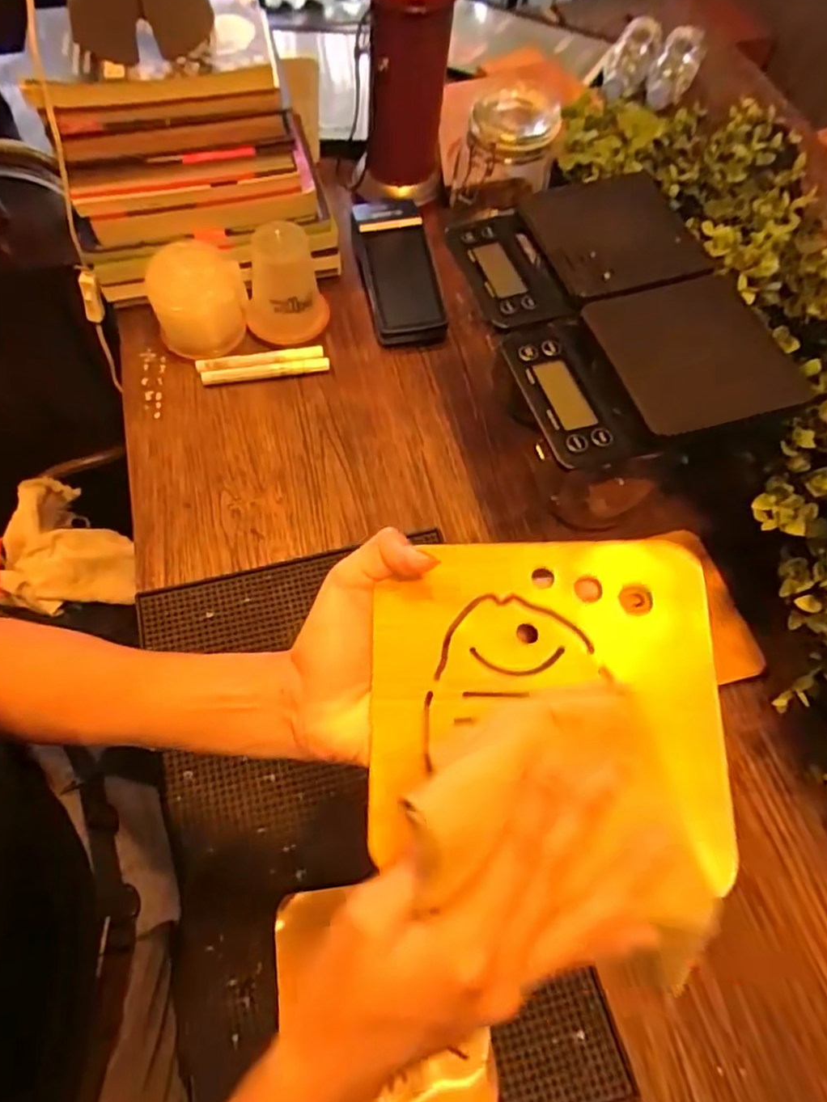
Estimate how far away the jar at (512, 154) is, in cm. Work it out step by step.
Endpoints: (505, 87), (505, 207)
Physical span ≈ 13.1 cm
Apparent span = 207 − 87 = 120 px
Focal length ≈ 620 px
Depth = focal length × physical span / apparent span = 620 × 13.1 / 120 = 67.7 cm
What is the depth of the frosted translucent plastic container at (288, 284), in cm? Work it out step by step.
Endpoints: (286, 221), (286, 347)
Physical span ≈ 14.2 cm
Apparent span = 347 − 221 = 126 px
Depth = focal length × physical span / apparent span = 620 × 14.2 / 126 = 69.9 cm
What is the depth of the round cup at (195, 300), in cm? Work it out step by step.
Endpoints: (194, 240), (194, 361)
Physical span ≈ 13.5 cm
Apparent span = 361 − 240 = 121 px
Depth = focal length × physical span / apparent span = 620 × 13.5 / 121 = 69.2 cm
